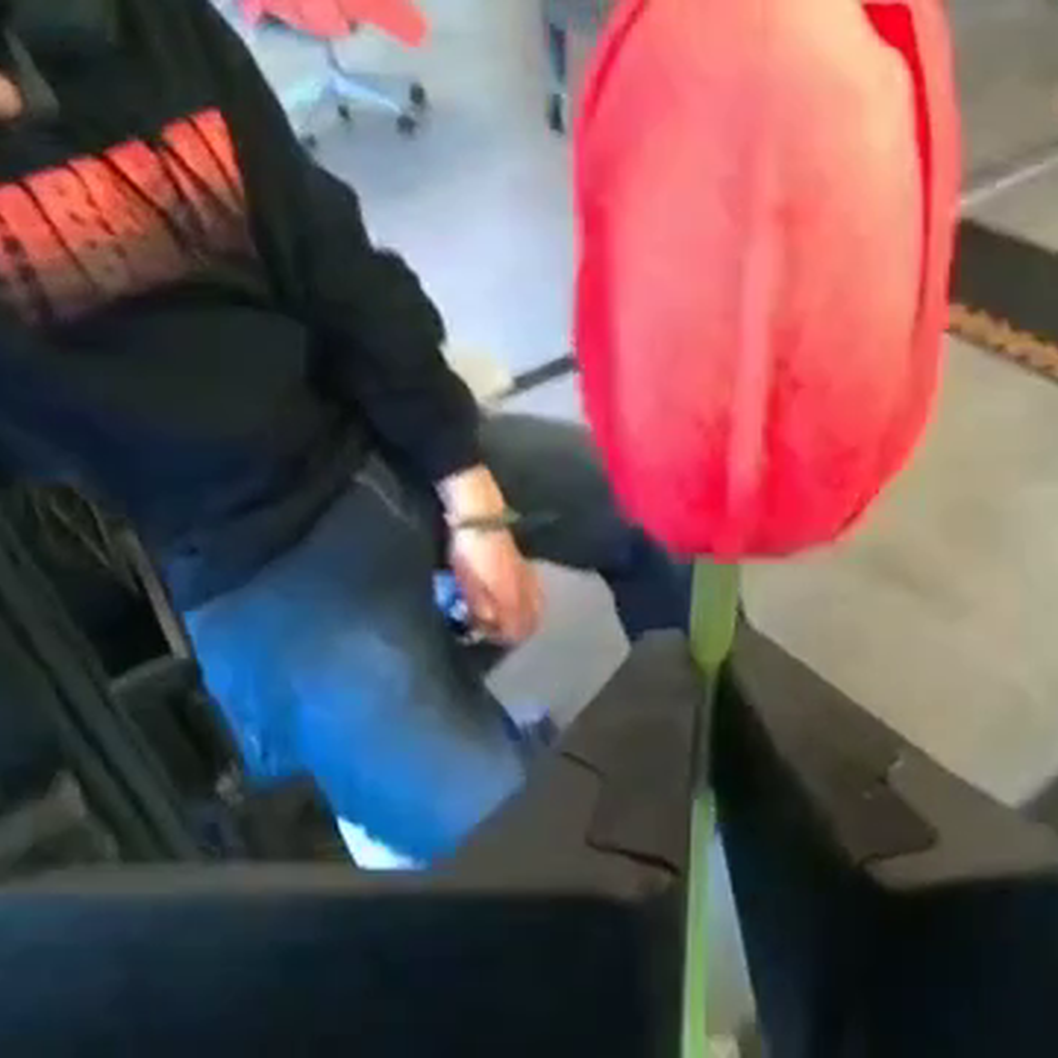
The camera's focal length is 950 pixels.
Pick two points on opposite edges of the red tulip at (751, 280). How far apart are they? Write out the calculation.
Actual size ≈ 3.3 cm
Edges: (577, 280), (947, 280)
Apparent size = 947 − 577 = 370 px
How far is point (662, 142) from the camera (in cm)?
7.9
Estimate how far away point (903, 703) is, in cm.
147.5
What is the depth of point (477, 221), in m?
3.16
